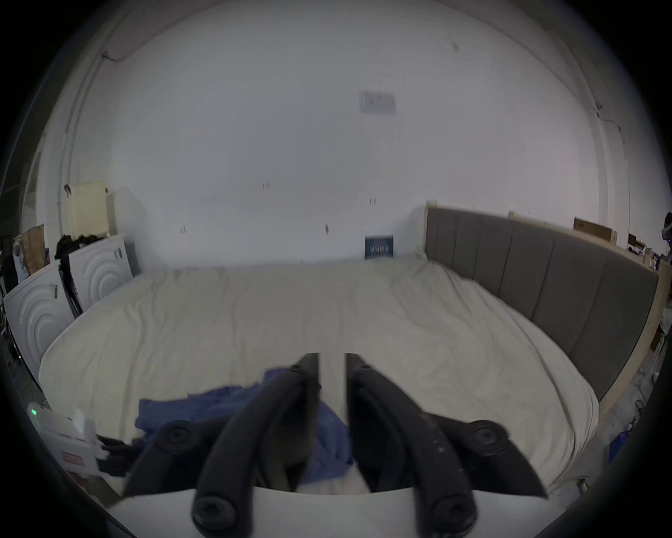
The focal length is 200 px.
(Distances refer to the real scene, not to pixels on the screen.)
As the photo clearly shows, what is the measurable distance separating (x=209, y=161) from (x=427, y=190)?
53.19 inches

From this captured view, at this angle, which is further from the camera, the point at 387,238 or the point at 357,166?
the point at 387,238

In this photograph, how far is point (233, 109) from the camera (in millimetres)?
839

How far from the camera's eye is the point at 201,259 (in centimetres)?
113.3

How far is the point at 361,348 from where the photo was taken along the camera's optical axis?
435mm

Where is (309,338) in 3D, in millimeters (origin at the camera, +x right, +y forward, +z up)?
(-67, 477, -174)

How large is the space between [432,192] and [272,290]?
3.478ft

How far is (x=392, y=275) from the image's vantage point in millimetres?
829

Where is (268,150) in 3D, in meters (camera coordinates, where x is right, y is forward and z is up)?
(-0.381, 0.956, 0.674)

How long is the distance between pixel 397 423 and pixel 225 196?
1.282 m

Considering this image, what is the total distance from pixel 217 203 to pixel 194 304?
69.5 centimetres

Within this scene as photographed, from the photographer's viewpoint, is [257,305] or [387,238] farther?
[387,238]

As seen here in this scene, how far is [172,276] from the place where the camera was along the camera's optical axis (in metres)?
0.918

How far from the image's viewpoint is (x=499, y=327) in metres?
0.398

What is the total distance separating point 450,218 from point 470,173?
0.604 m

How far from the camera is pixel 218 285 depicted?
31.84 inches

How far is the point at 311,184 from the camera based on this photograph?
104.0cm

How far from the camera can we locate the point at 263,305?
639 millimetres

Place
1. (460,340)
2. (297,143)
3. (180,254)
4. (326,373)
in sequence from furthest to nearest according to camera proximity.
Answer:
(180,254)
(297,143)
(460,340)
(326,373)

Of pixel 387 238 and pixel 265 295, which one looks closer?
pixel 265 295

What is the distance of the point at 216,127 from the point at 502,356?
64.38 inches

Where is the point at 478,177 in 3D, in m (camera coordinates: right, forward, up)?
(0.980, 1.042, 0.630)

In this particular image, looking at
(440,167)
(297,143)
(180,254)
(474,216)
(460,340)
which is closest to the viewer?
(460,340)
